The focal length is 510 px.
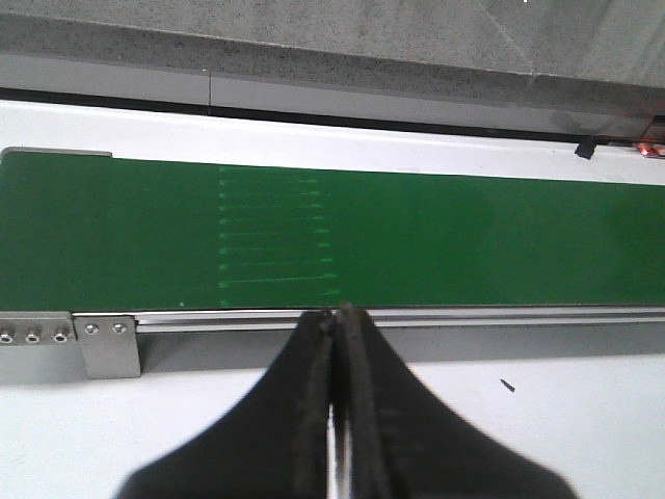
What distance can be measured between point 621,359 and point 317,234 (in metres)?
0.288

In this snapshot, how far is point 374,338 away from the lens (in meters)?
0.102

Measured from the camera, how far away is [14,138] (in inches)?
19.68

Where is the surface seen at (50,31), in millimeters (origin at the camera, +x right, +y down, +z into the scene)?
(-272, -187, 494)

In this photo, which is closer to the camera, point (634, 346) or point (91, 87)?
point (634, 346)

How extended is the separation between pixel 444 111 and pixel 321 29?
0.182 meters

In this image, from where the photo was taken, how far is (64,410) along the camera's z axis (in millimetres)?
327

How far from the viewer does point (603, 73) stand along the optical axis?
0.647 m

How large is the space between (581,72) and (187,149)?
481 mm

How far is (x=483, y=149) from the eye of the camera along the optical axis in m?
0.650

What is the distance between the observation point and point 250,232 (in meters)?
0.374

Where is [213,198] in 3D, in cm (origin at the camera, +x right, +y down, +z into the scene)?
(-9.2, -2.2, 39.3)

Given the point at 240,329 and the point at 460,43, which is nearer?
the point at 240,329

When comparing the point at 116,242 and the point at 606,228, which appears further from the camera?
the point at 606,228

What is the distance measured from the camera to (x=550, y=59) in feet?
2.114

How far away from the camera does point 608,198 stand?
1.611ft

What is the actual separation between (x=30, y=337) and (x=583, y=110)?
2.102 ft

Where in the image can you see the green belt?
(416,230)
